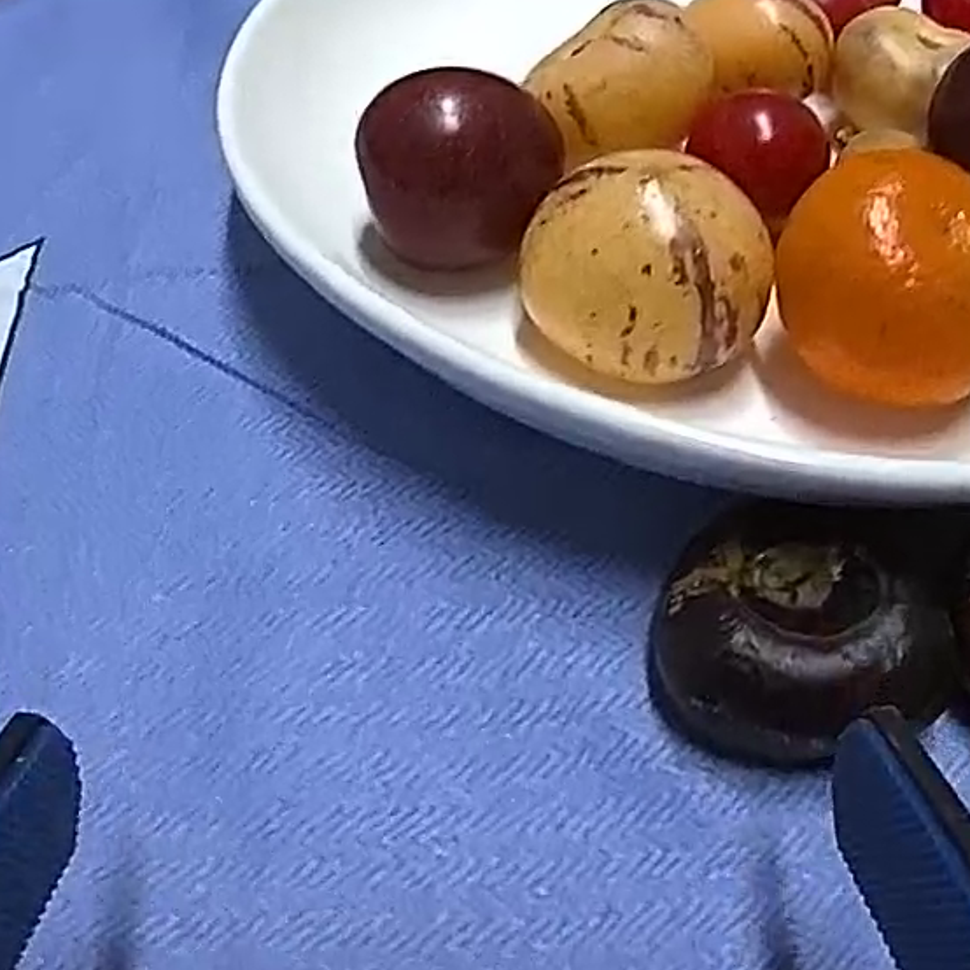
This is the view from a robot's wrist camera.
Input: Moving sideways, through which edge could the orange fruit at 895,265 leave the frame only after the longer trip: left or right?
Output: left
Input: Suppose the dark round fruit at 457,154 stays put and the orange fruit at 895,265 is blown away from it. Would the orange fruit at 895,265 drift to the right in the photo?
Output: yes
